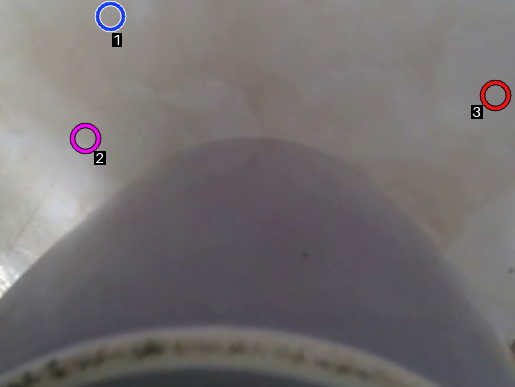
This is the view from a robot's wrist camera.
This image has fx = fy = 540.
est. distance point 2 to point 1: 1 inch
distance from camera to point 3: 5 inches
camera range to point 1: 5 inches
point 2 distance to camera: 5 inches
